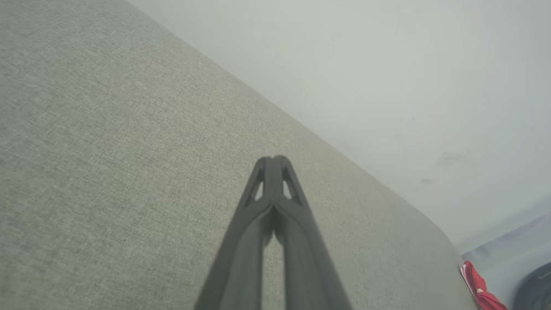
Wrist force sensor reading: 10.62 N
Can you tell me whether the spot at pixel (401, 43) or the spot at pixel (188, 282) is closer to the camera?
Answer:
Pretty sure it's the spot at pixel (188, 282).
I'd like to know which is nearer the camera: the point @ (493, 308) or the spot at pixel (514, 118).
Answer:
It looks like the point @ (493, 308) is nearer.
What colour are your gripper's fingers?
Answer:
Grey
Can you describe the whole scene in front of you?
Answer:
My gripper points toward a broad, textured grey-beige surface that fills most of the view. A plain white wall-like area runs along the upper right. Near the lower right edge there is a small red item next to something dark and rounded.
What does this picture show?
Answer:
It shows my gripper in front of a large textured surface with a pale area beyond it and a few objects at the lower right edge.
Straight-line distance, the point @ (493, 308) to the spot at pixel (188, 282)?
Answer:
It comes to 21.7 inches.
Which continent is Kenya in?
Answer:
Africa
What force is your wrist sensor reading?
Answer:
10.62 N
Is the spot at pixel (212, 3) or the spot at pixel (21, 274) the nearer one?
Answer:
The spot at pixel (21, 274).
